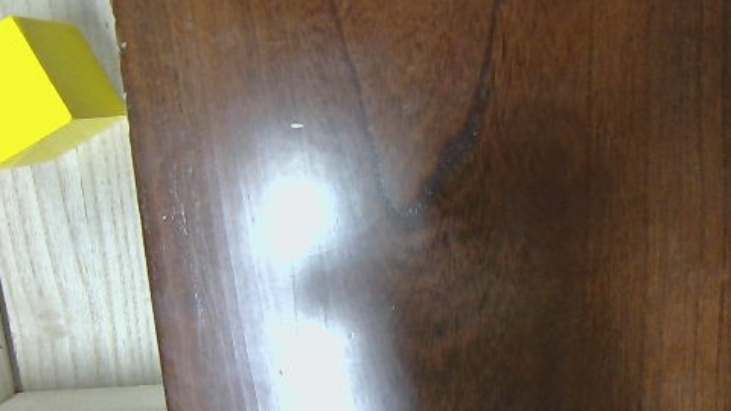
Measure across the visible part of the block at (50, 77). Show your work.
True size ≈ 6.6 cm
Edges: (50, 22), (50, 160)
Size in the image = 160 − 22 = 138 px
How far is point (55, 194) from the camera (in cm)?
35.8
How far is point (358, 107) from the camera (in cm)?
26.1
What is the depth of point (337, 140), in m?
0.26
